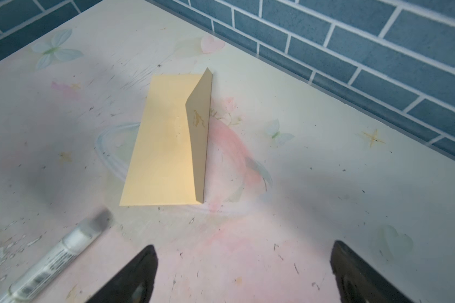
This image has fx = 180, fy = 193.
Is the white glue stick at (24, 290) to the right of the yellow envelope at (165, 176) or to the left of it, in the image?
Answer:
left
Would a 90 millimeters advance of the gripper leave its fingertips short of the spot where they're even with the yellow envelope at (165, 176)?
Answer:
yes
Is the white glue stick at (24, 290) located up or down from the yellow envelope at (165, 176), as seen in the picture?
Answer:
down
If the gripper travels 80 millimeters the way it's pointing, do its fingertips stop short of the point level with the white glue stick at (24, 290)?
Answer:
no
